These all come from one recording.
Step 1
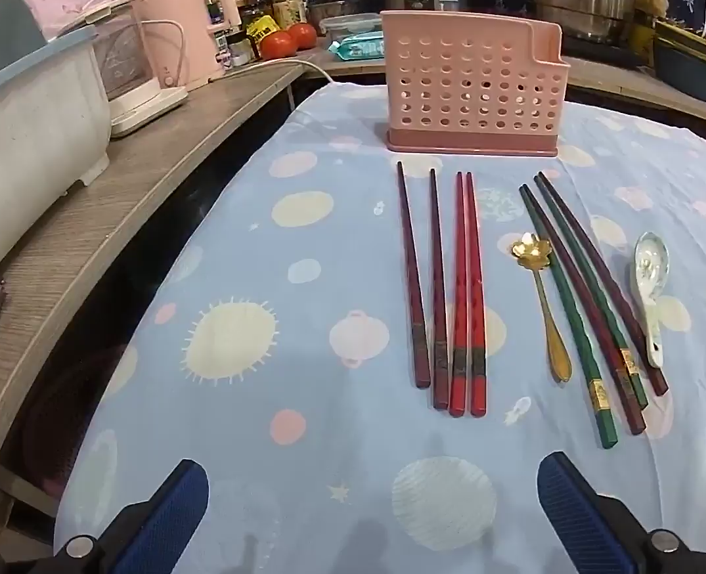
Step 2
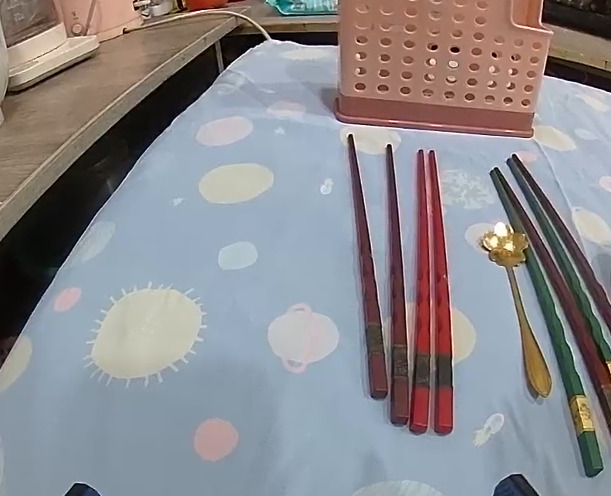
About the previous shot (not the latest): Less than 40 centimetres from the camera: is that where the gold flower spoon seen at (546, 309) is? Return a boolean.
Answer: true
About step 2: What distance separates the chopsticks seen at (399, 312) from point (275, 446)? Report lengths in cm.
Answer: around 9.4 centimetres
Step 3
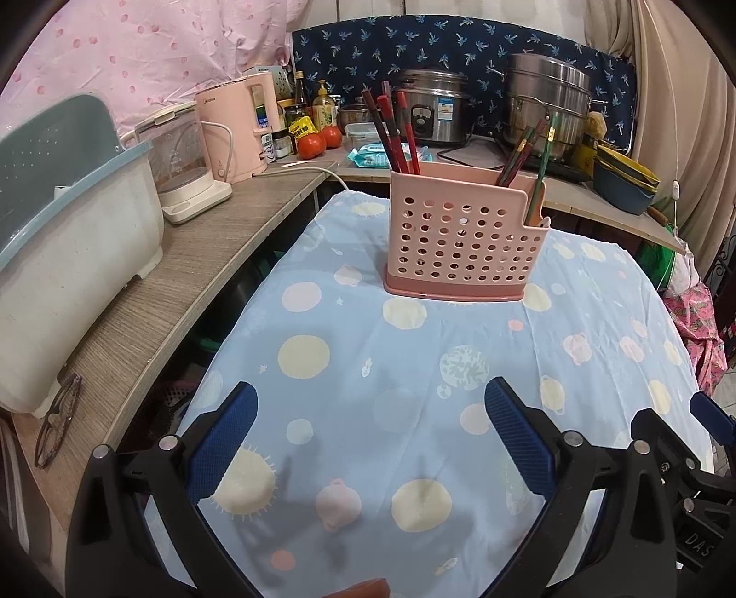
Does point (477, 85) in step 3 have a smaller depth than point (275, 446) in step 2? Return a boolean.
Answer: false
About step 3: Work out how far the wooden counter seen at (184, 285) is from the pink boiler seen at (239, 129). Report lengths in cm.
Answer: around 40.2 centimetres
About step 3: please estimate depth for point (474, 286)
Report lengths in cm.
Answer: around 31.8 centimetres
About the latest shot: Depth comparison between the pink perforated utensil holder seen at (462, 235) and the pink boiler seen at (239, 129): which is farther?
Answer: the pink boiler
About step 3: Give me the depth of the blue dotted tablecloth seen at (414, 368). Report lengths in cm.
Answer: around 26.3 centimetres
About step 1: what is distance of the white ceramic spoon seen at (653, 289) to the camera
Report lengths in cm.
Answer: around 23.4 centimetres
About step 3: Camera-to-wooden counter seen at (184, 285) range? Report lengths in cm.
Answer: around 29.6 centimetres
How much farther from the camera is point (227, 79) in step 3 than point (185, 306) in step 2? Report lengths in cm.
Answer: 35.1 centimetres
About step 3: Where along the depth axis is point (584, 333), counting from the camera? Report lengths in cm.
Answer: around 28.0 centimetres
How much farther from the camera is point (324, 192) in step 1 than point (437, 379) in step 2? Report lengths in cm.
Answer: 14.6 centimetres
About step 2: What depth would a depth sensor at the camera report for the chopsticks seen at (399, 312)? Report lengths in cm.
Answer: around 23.6 centimetres
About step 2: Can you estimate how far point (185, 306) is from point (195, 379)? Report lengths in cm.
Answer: around 4.9 centimetres
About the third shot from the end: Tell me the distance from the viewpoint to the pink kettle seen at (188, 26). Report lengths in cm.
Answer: around 56.1 centimetres
